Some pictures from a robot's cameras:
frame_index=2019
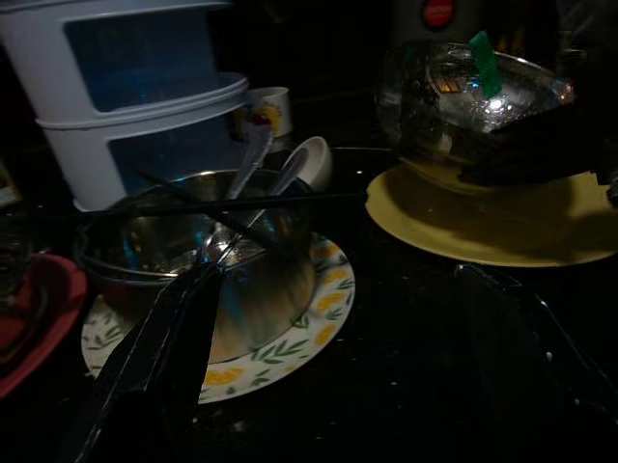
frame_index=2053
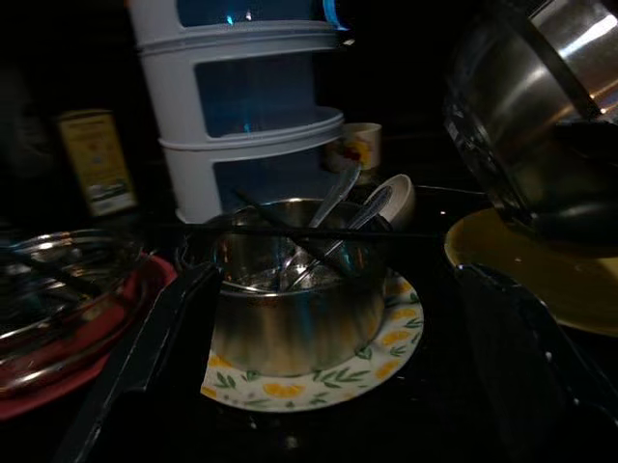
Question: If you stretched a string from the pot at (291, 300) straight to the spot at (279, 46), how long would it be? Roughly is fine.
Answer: 0.28 metres.

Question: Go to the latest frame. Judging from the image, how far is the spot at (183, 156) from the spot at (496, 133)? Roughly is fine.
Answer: 0.33 metres.

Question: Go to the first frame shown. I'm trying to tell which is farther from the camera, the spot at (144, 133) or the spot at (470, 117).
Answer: The spot at (144, 133).

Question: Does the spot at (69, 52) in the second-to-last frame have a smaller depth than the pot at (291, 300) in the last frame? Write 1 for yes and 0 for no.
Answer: 0

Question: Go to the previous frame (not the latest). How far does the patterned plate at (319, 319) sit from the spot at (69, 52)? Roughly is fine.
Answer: 0.31 metres.

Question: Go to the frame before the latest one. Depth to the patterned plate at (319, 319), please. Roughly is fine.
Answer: 0.26 metres.

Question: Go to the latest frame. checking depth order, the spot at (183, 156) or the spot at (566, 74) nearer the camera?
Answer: The spot at (566, 74).

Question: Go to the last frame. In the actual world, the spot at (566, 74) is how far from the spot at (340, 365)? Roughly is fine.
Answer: 0.21 metres.

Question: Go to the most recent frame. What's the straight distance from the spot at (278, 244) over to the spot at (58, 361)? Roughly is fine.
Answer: 0.17 metres.

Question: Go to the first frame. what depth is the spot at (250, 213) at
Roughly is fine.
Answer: 0.26 metres.

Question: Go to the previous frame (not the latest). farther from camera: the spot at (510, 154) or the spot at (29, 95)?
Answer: The spot at (29, 95).

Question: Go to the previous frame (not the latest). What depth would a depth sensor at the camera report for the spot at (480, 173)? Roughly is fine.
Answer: 0.27 metres.

